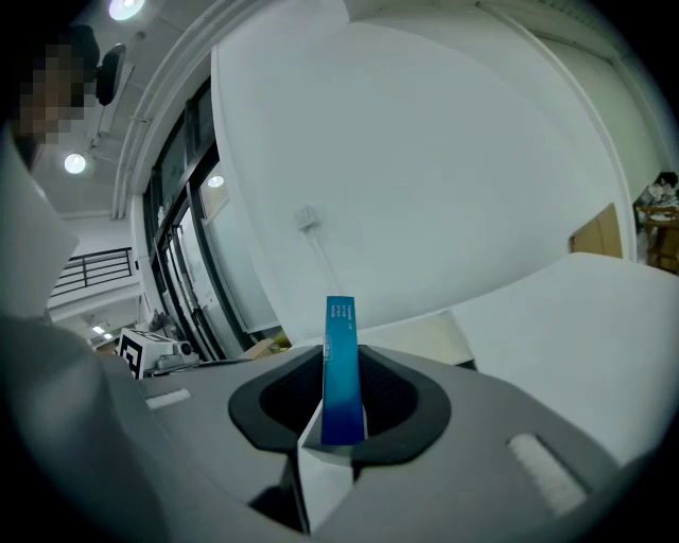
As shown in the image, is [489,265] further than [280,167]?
No

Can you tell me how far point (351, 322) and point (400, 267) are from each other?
513 millimetres

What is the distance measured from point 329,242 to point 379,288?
271mm

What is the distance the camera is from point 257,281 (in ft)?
4.061

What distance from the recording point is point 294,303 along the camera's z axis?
2.411 feet

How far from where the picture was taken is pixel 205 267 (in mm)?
1305

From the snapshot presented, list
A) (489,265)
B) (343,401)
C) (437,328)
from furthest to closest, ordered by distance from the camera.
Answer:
(489,265), (437,328), (343,401)

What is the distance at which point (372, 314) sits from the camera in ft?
2.071

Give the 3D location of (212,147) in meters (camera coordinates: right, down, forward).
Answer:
(-1.275, -1.201, 1.108)

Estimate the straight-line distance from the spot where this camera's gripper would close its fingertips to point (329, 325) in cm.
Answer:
1.3

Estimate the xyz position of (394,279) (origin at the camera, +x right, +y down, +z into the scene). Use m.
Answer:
(0.202, 0.042, 0.586)

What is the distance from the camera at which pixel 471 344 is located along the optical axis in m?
0.279

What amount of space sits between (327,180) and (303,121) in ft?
1.131

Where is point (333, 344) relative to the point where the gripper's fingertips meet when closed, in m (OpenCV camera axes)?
(0.002, -0.002, -0.006)

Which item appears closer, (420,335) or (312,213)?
(420,335)

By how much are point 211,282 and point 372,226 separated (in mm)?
1581

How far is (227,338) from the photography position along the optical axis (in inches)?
59.10

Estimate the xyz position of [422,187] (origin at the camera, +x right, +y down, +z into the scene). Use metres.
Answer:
(0.294, -0.291, 0.501)

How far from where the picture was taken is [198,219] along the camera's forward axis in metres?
1.320

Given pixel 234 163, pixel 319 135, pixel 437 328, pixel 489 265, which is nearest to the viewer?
pixel 437 328

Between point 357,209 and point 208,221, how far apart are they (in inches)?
64.72

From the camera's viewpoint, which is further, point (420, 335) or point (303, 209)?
point (303, 209)

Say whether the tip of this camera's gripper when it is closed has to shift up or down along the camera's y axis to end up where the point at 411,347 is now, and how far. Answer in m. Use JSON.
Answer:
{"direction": "down", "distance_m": 0.087}

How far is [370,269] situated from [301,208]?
0.374 meters

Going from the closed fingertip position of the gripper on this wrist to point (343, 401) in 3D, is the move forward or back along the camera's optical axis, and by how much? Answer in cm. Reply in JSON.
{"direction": "back", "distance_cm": 2.4}

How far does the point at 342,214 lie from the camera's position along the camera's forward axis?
0.604 m

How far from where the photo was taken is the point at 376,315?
628 millimetres
